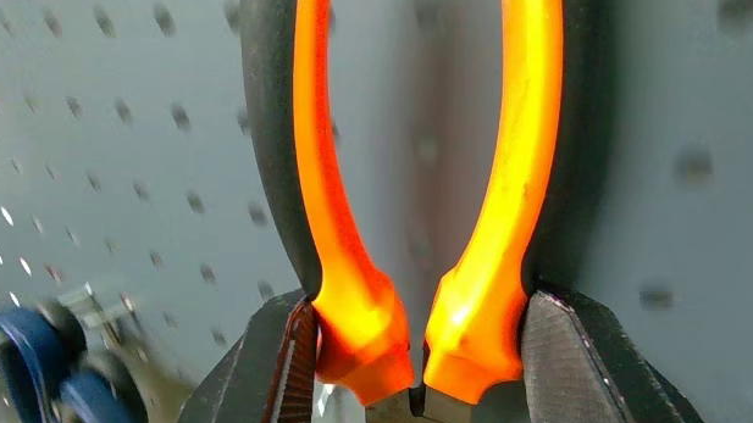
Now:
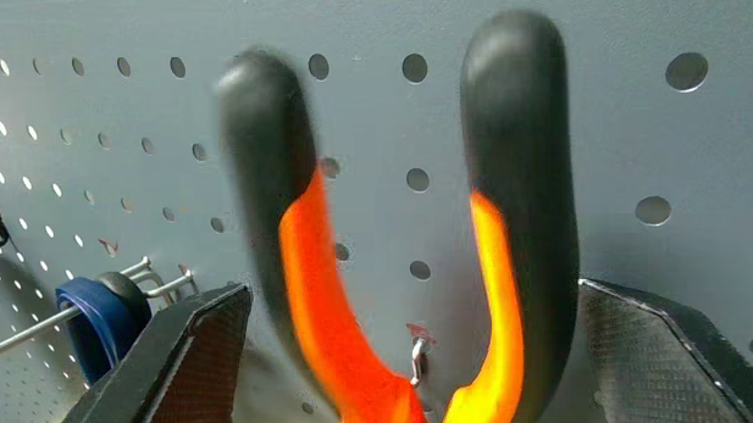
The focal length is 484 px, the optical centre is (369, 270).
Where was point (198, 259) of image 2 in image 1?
[137, 289]
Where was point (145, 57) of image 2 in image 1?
[92, 98]
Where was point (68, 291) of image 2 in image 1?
[5, 321]
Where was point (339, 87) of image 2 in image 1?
hidden
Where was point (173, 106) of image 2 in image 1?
[116, 144]
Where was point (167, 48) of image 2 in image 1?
[112, 91]
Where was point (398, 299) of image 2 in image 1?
hidden
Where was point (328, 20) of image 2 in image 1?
hidden
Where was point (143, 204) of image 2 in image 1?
[87, 234]
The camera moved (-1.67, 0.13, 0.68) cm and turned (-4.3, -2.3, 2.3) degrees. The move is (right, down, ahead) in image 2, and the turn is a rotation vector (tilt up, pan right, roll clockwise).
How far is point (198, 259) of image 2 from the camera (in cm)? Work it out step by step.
In image 1: (137, 289)
Lens distortion: small
Corrected for the turn = (137, 289) rotated by (4.3, 2.3, -2.3) degrees = (161, 261)
Parallax in x = 161 − 198 = -37 px
Pixels from centre = 161 − 369 = -208 px
Depth = (focal length × move right − pixels from centre × move ahead) ÷ parallax = (484 × (-1.67) − (-208) × 0.68) ÷ (-37) = (-808.28 − (-141.44)) ÷ (-37) = -666.84 ÷ (-37) = 18.0 cm
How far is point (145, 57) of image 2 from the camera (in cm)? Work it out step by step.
In image 1: (92, 98)
Lens distortion: small
Corrected for the turn = (92, 98) rotated by (4.3, 2.3, -2.3) degrees = (102, 71)
Parallax in x = 102 − 145 = -43 px
Pixels from centre = 102 − 369 = -267 px
Depth = (focal length × move right − pixels from centre × move ahead) ÷ parallax = (484 × (-1.67) − (-267) × 0.68) ÷ (-43) = (-808.28 − (-181.56)) ÷ (-43) = -626.72 ÷ (-43) = 14.6 cm
